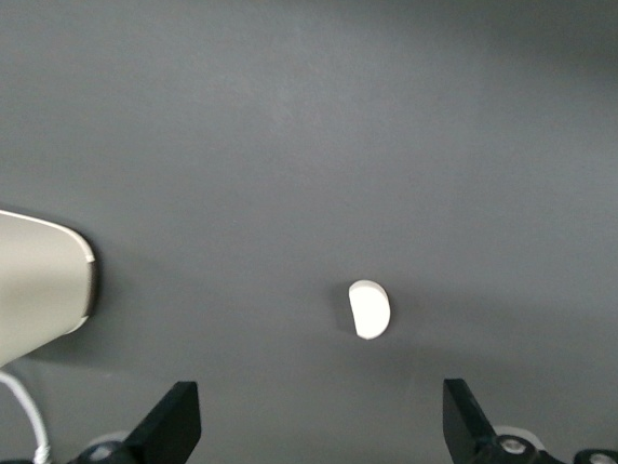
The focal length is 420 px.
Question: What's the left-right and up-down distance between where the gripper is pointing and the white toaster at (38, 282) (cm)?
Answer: 29.8 cm to the left and 0.7 cm up.

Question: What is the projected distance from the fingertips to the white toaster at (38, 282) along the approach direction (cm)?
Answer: Estimated 24.8 cm.

